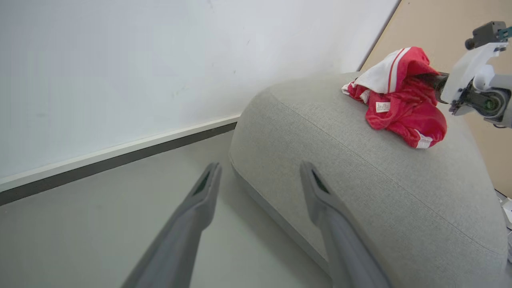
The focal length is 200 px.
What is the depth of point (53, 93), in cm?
34.5
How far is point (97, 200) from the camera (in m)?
0.459
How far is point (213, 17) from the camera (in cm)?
47.6
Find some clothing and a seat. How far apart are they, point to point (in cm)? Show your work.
Clothing: at (400, 103), depth ≈ 36.3 cm
Seat: at (352, 187), depth ≈ 32.9 cm
Difference across the image ≈ 18.9 cm
Depth difference = 36.3 − 32.9 = 3.4 cm
Total distance = √(difference across the image² + depth difference²) = √(18.9² + 3.4²) = 19.2 cm
